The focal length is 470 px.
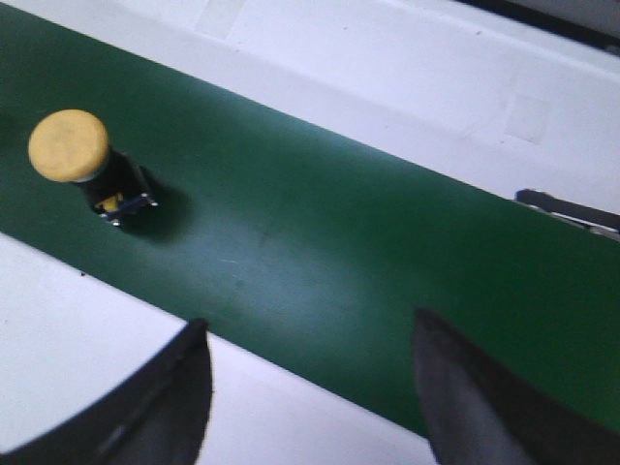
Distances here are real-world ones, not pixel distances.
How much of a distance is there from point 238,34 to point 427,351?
0.38 meters

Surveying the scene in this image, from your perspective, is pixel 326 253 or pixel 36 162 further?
pixel 326 253

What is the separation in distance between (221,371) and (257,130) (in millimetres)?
170

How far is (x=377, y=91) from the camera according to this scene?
0.40 meters

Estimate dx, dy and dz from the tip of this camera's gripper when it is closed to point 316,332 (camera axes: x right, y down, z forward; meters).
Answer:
(0.001, 0.032, 0.159)

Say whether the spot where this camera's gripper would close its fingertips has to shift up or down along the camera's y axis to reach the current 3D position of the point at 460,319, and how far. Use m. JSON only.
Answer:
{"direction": "down", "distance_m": 0.024}

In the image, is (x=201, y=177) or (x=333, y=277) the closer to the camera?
(x=333, y=277)

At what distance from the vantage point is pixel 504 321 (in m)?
0.27

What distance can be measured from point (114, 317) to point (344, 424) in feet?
0.59

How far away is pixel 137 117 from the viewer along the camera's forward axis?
1.043ft

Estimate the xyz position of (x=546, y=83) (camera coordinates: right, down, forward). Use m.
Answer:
(0.194, -0.115, 0.398)

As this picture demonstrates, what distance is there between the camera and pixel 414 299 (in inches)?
11.00

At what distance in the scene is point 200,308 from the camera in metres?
0.28

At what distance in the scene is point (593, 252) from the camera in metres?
0.28

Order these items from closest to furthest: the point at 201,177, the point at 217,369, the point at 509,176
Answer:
the point at 201,177 < the point at 217,369 < the point at 509,176

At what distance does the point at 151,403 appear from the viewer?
84 millimetres

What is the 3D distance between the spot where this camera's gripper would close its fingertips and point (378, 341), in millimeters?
165

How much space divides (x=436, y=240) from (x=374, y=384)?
9.2 centimetres

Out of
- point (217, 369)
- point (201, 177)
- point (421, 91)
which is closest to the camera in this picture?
point (201, 177)

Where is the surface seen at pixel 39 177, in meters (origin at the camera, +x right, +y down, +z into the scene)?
(-0.175, -0.028, 0.305)

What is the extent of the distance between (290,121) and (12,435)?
0.28 meters

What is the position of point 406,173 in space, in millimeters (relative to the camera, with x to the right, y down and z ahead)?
(59, -31, 302)

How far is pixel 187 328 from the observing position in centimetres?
10.9

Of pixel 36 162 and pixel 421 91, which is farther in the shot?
pixel 421 91

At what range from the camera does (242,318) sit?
11.04 inches

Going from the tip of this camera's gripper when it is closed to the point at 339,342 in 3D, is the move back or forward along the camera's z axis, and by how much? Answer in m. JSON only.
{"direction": "forward", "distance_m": 0.157}

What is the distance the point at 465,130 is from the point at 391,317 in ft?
0.61
